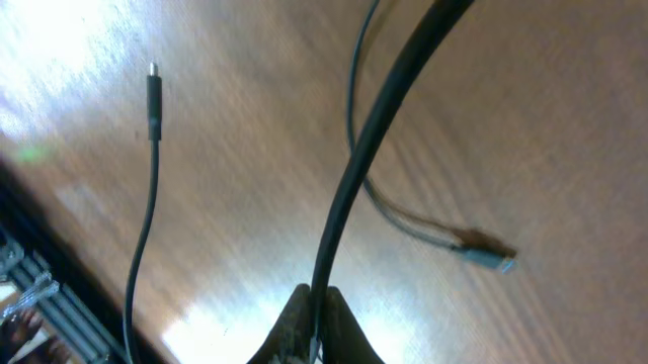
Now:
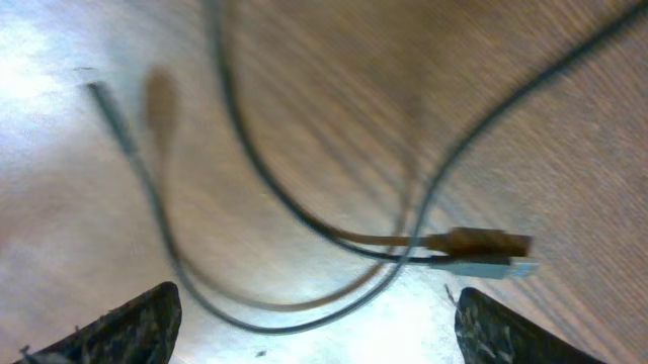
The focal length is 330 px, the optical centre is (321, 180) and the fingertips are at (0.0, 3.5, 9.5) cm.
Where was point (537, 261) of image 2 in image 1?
[516, 264]
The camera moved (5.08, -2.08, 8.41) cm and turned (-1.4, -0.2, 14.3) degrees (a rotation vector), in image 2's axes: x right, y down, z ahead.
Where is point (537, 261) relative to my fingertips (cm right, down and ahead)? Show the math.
Match in image 1: (516, 264)
Lens distortion: small
Without the rotation = (516, 264) rotated by (1.4, 0.2, -14.3) degrees = (530, 205)
Disparity in y = 205 - 261 = -56 px
Pixels from centre = 205 - 180 = 25 px
Depth = (focal length * move down - pixels from centre * move ahead) / disparity = (330 * (-2.08) - 25 * 8.41) / (-56) = (-686.4 - 210.25) / (-56) = -896.65 / (-56) = 16.0 cm
Right of the camera = (x - centre x) * depth / focal length = (537 - 321) * 16.0 / 330 = 10.5 cm
Down from the camera = (y - centre y) * depth / focal length = (261 - 180) * 16.0 / 330 = 3.9 cm
Offset = (right, down, depth) - fingertips = (10.5, 3.9, 16.0) - (0.0, 3.5, 9.5) = (10.5, 0.4, 6.5) cm
Would closing now pinch that exact spot? no
